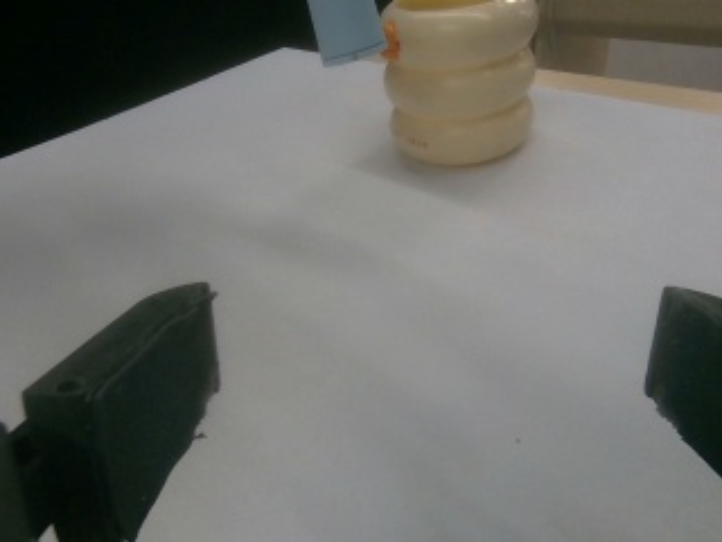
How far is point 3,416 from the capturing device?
23.2cm

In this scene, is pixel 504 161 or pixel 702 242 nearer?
pixel 702 242

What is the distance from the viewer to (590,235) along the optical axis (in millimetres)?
261

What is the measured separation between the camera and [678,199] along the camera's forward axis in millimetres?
272

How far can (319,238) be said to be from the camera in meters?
0.30

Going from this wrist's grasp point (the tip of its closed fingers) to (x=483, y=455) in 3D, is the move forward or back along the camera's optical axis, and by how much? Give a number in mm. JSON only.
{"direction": "forward", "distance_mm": 65}

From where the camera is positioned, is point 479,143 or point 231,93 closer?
point 479,143

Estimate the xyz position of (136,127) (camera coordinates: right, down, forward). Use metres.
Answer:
(-0.225, -0.144, 0.503)

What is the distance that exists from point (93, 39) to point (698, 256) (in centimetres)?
62.6

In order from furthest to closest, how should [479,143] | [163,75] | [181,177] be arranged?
1. [163,75]
2. [181,177]
3. [479,143]

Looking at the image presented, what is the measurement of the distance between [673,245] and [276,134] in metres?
0.32

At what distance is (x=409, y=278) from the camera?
0.26 metres

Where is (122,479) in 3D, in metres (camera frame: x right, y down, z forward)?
(-0.030, 0.027, 0.064)

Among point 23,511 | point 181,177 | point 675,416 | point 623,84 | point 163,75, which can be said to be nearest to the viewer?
point 23,511

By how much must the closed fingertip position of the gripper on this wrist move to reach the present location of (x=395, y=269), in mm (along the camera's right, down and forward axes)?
(5, -7, 154)

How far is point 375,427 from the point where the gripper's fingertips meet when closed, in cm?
9.9

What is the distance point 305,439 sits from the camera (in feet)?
0.64

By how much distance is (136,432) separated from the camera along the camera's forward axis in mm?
67

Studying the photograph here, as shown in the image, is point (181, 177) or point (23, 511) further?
point (181, 177)

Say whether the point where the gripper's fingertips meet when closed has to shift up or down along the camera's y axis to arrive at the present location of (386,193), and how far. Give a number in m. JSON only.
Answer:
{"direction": "up", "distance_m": 0.058}

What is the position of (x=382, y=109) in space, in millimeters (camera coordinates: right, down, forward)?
(20, -145, 441)

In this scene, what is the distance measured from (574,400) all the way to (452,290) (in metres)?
0.08

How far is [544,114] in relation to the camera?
383 millimetres

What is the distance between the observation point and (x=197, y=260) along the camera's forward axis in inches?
11.94

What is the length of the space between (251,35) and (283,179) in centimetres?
40.4

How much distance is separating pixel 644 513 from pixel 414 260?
0.513 feet

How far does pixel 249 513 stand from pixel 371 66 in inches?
18.96
